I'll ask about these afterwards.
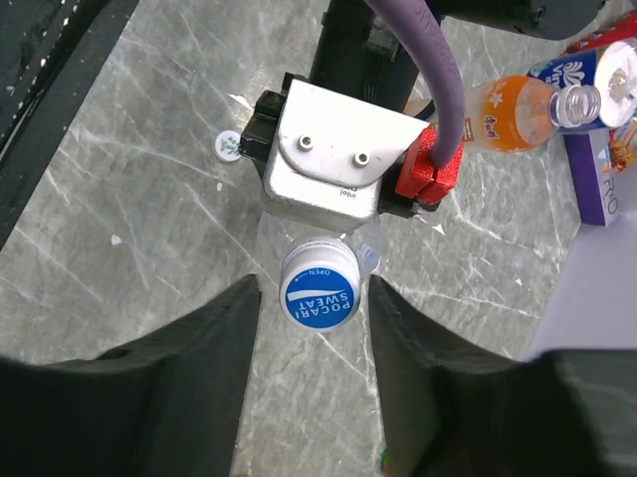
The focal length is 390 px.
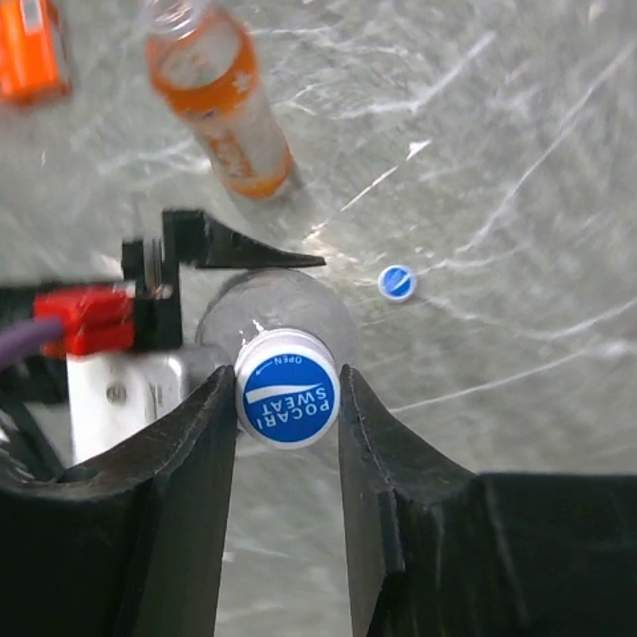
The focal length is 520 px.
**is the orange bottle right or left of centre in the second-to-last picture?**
Right

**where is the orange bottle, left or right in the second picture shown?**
Left

